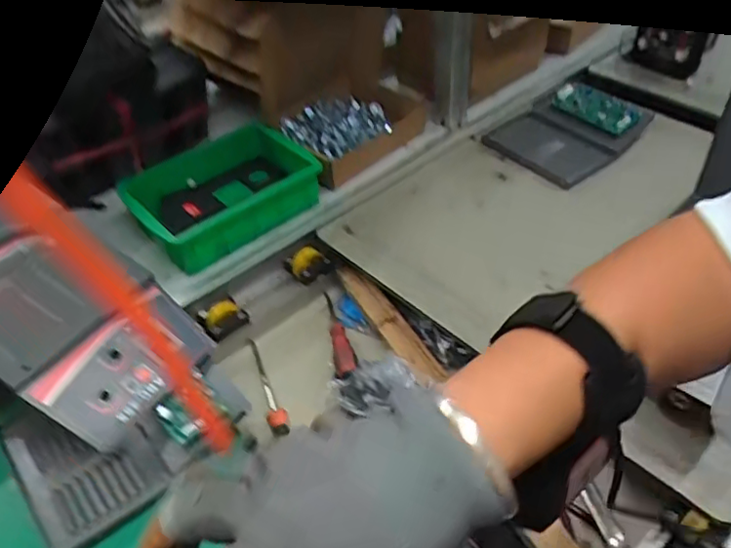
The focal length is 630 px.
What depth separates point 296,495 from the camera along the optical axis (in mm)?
227

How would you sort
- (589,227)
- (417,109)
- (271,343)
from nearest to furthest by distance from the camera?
(271,343) < (417,109) < (589,227)

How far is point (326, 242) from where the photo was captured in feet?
2.93

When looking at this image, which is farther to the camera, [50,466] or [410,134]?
[410,134]

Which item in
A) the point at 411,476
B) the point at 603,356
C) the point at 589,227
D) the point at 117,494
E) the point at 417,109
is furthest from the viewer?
the point at 589,227

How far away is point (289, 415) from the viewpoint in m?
0.78

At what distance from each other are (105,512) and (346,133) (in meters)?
0.63

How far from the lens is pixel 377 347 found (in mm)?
836

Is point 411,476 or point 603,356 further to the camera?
point 603,356

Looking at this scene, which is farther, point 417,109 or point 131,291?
point 417,109

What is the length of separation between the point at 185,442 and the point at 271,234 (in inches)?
13.99

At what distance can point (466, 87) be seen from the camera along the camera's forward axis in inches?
40.71

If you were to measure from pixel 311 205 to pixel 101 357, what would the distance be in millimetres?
390

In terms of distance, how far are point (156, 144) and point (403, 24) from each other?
41.9 centimetres

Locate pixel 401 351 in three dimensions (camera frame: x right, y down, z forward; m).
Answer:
(0.045, 0.097, 0.787)

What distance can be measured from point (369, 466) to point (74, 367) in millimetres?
500

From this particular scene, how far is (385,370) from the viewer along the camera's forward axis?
74.6cm

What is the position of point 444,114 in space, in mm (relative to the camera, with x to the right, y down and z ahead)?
(129, -260, 1029)

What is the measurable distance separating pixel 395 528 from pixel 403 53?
3.049 ft

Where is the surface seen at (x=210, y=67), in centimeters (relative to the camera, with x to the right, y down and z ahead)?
(-25.0, -33.2, 101.6)

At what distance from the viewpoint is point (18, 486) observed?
61.0 centimetres

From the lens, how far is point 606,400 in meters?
0.27

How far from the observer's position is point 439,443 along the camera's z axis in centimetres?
23.4
